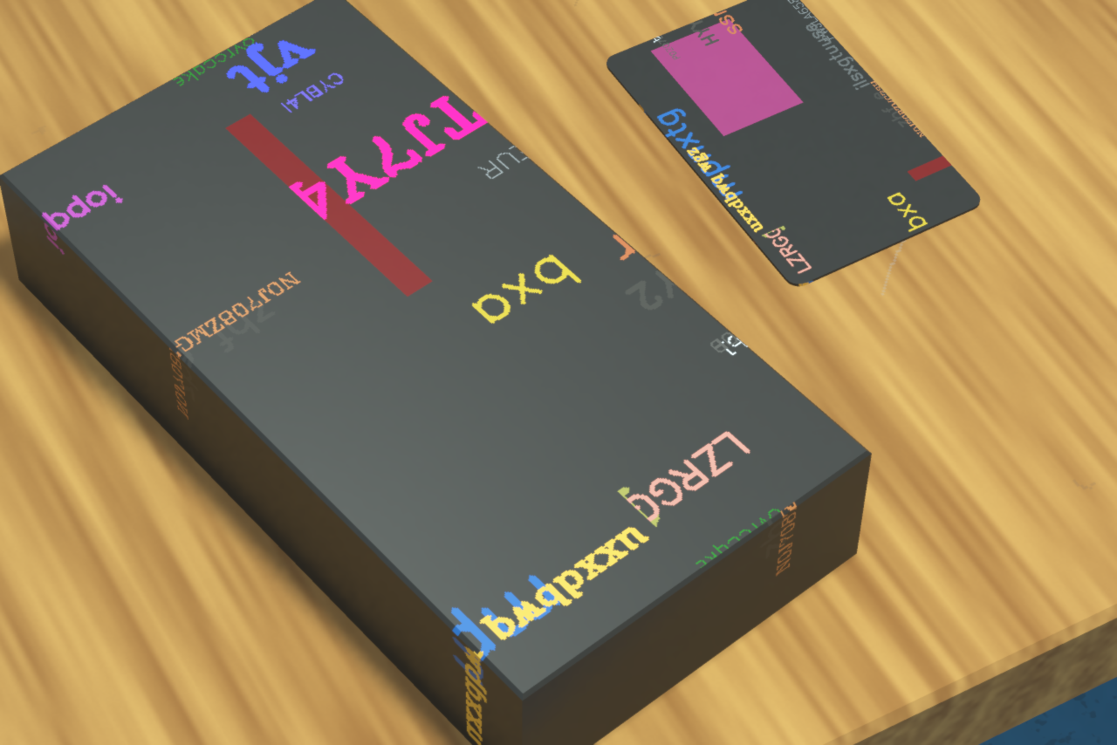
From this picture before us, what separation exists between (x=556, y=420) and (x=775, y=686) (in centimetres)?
7.1

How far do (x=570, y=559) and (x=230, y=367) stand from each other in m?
0.09

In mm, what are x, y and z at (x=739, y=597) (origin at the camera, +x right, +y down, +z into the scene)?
(37, 46, 602)

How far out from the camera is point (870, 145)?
0.71m

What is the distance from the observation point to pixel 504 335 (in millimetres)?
620

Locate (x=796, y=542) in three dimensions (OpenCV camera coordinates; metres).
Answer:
(0.049, 0.035, 0.604)

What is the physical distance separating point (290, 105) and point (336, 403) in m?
0.09

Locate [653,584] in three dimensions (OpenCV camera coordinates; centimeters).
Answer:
(1.9, 4.2, 58.0)

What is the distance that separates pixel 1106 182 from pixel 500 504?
192mm

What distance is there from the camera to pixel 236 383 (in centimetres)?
61.1

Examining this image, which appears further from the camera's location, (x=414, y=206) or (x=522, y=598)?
(x=414, y=206)

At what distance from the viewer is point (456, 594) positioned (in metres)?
0.58

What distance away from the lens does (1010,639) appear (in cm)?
61.6

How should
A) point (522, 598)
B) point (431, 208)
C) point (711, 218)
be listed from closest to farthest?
1. point (522, 598)
2. point (431, 208)
3. point (711, 218)

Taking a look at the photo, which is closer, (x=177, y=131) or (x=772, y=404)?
(x=772, y=404)

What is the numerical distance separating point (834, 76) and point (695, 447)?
153mm

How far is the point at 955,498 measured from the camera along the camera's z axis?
64.0cm

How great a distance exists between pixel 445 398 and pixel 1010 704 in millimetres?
137

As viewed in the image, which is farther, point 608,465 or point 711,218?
point 711,218

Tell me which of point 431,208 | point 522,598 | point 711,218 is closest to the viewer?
point 522,598

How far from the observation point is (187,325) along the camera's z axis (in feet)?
2.04

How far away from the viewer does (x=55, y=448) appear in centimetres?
64.6

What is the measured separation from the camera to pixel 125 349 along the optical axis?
2.105 feet
